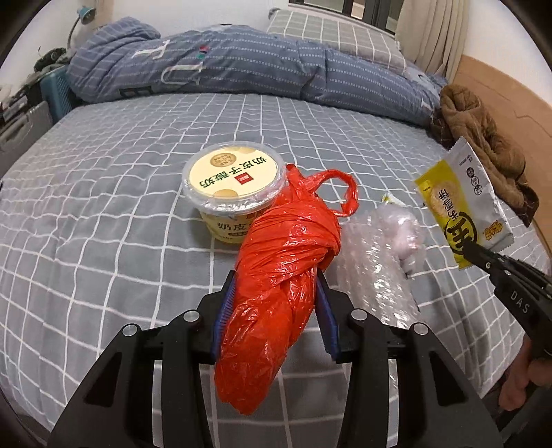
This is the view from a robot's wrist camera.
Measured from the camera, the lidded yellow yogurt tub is 16.0 cm away.
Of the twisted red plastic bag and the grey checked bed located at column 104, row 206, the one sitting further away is the grey checked bed.
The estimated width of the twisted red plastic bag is 4.3 cm.
